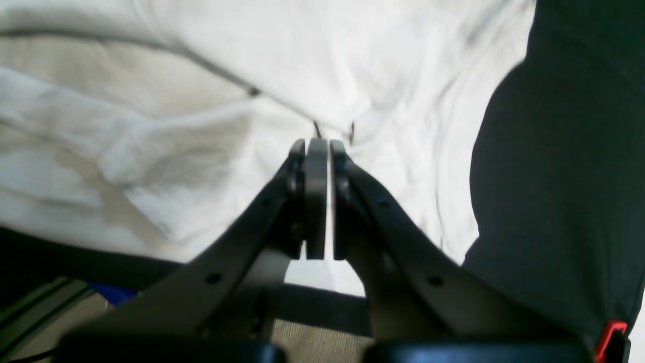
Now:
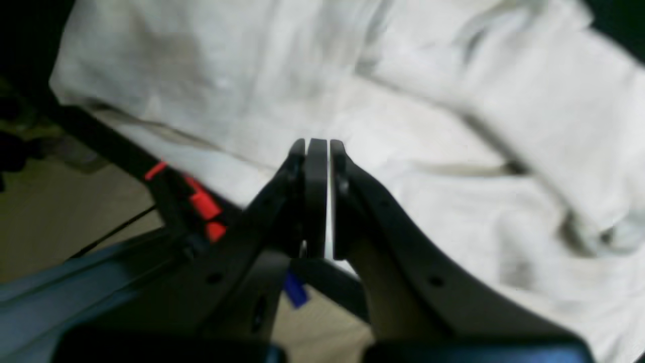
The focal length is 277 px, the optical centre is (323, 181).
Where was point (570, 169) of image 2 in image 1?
[297, 79]
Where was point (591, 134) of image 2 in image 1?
[308, 40]
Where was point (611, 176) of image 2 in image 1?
[341, 75]
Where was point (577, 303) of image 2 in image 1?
hidden
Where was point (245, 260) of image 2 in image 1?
on the gripper
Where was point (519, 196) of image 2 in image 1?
[265, 120]
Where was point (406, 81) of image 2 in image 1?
[111, 33]
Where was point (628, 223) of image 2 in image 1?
[371, 115]
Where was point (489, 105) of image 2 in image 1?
[195, 35]
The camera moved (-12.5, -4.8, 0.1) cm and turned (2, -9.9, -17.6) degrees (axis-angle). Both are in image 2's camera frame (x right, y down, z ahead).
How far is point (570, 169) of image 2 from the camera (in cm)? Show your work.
Same point in image 1: (297, 79)
Lens distortion: small
Corrected for the turn = (297, 79) rotated by (-2, 9.9, 17.6) degrees = (375, 93)
Disparity in x = 375 − 570 = -195 px
Pixels from centre = 375 − 323 = 52 px
Depth = (focal length × move right − pixels from centre × move ahead) / disparity = (277 × (-12.5) − 52 × 0.1) / (-195) = (-3462.5 − 5.2) / (-195) = -3467.7 / (-195) = 17.8 cm
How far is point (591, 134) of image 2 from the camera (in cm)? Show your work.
Same point in image 1: (308, 40)
Lens distortion: small
Corrected for the turn = (308, 40) rotated by (-2, 9.9, 17.6) degrees = (397, 59)
Disparity in x = 397 − 591 = -194 px
Pixels from centre = 397 − 323 = 74 px
Depth = (focal length × move right − pixels from centre × move ahead) / disparity = (277 × (-12.5) − 74 × 0.1) / (-194) = (-3462.5 − 7.4) / (-194) = -3469.9 / (-194) = 17.9 cm
